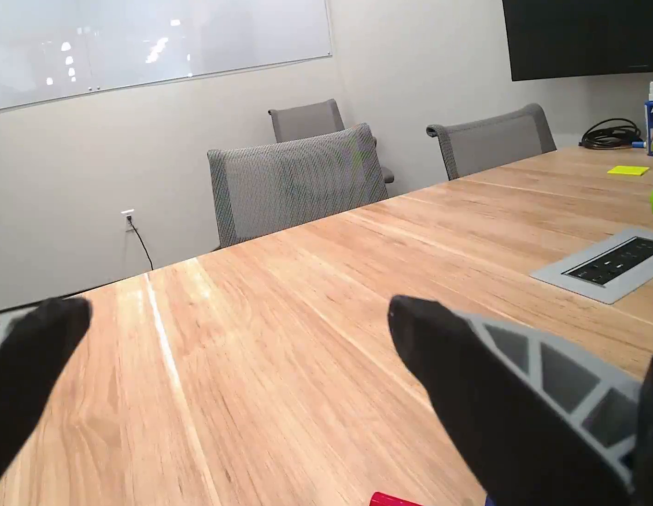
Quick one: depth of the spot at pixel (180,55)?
Close to 2310 millimetres.
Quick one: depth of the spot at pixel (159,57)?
Close to 2266 millimetres.
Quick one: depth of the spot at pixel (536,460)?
Close to 73 millimetres.
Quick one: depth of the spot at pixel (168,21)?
Close to 2235 millimetres.
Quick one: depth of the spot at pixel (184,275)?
Close to 787 millimetres.
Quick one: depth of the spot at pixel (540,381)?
Close to 75 millimetres.
